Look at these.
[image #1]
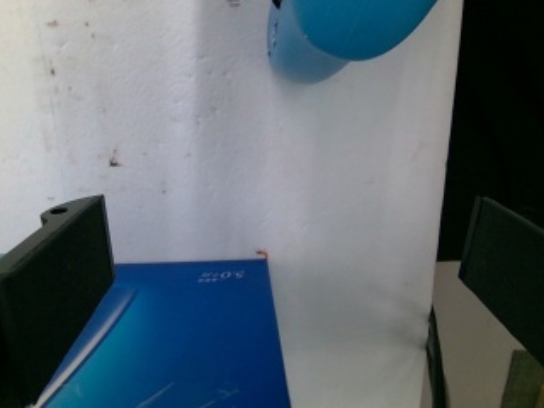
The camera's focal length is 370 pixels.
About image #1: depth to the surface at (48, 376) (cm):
6.8
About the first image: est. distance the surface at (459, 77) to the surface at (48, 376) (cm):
38.3
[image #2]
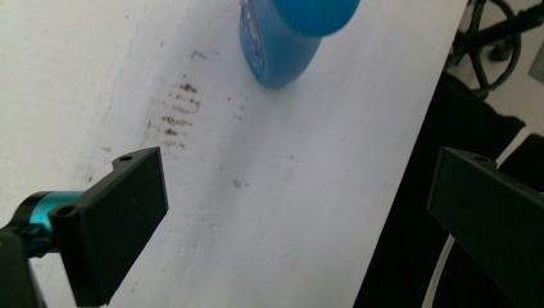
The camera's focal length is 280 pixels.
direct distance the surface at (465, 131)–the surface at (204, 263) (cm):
38.1
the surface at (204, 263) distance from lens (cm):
27.7
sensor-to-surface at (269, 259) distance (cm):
28.4
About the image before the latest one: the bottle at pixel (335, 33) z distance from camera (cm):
12.4
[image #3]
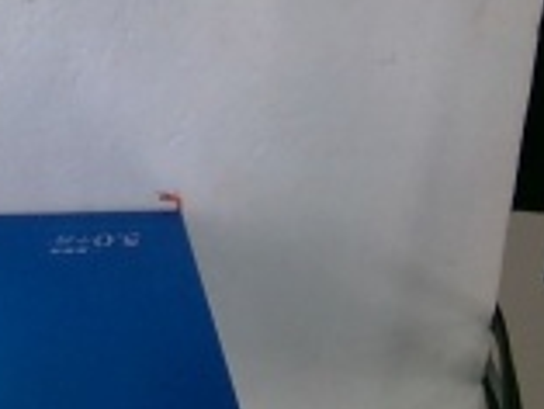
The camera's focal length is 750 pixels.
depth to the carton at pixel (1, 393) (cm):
18.8
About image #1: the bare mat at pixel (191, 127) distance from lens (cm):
27.2
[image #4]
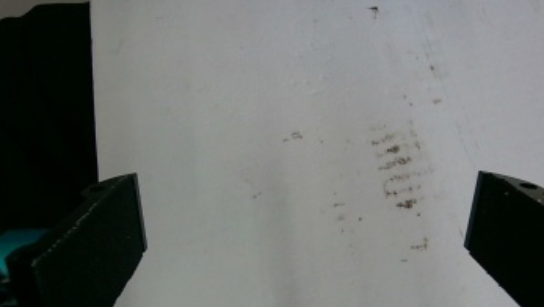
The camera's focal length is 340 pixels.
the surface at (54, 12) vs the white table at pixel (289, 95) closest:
white table at pixel (289, 95)
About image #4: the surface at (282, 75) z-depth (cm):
29.9
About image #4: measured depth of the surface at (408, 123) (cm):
29.1
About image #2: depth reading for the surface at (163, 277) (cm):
27.2
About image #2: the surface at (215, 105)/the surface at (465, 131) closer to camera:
surface at (215, 105)
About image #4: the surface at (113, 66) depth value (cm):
29.6
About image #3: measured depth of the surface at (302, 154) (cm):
31.3
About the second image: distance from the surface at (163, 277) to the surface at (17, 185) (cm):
15.9
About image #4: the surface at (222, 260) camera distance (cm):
25.4
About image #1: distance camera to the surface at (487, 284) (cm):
9.4
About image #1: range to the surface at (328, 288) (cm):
31.2
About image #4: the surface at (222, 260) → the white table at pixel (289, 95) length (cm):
14.7
